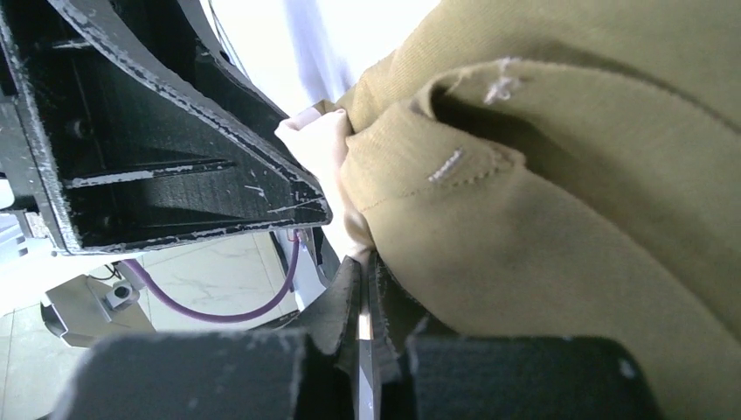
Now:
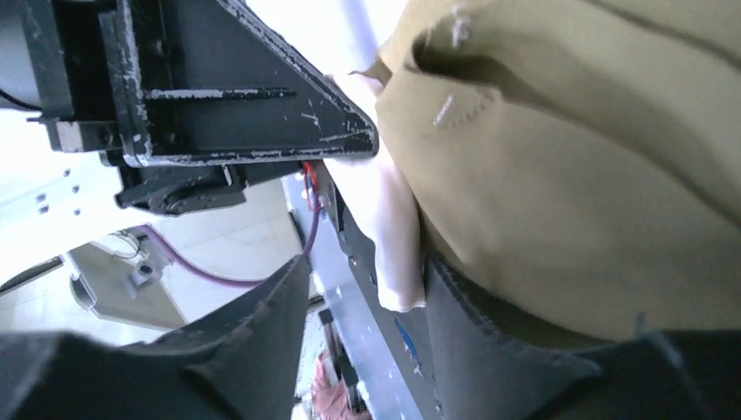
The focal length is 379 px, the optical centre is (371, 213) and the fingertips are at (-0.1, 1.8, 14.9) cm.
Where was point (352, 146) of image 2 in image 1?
[303, 217]
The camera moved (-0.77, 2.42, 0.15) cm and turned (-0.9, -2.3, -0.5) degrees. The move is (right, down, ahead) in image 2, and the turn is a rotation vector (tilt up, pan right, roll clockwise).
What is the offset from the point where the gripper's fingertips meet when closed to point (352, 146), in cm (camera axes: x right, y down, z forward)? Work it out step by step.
Match in image 1: (303, 217)
Lens distortion: small
Without the rotation = (303, 217) rotated by (0.9, 2.3, 0.5) degrees = (319, 211)
Disparity in y = 211 - 146 = 65 px
Pixels from centre = 211 - 213 = -2 px
Depth = (focal length * move down - pixels from centre * move ahead) / disparity = (379 * 2.42 - (-2) * 0.15) / 65 = (917.18 - (-0.3)) / 65 = 917.48 / 65 = 14.1 cm
Right of the camera = (x - centre x) * depth / focal length = (352 - 371) * 14.1 / 379 = -0.7 cm
Down from the camera = (y - centre y) * depth / focal length = (146 - 213) * 14.1 / 379 = -2.5 cm
Offset = (right, down, depth) - fingertips = (-0.7, -2.5, 14.1) - (-0.1, 1.8, 14.9) = (-0.6, -4.3, -0.8) cm
Between the fingers? no
